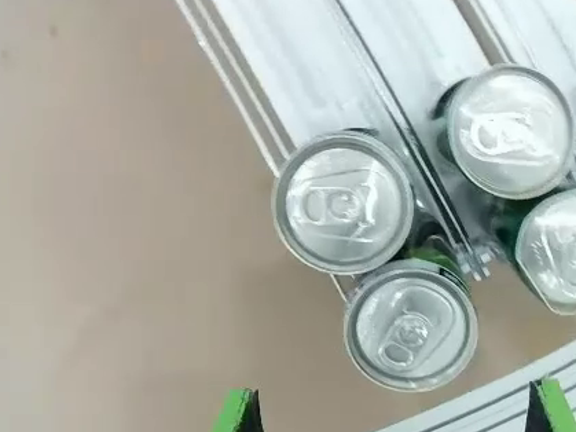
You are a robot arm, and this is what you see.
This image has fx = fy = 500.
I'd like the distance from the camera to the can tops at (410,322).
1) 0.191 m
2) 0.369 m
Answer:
1)
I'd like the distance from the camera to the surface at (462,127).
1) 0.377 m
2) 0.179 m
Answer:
2)
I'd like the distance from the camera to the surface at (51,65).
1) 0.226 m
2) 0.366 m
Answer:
2)
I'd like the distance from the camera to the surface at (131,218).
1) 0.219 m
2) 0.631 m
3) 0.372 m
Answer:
3)
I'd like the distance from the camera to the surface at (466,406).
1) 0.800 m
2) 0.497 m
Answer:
2)
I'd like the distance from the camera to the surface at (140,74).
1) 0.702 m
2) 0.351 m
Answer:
2)
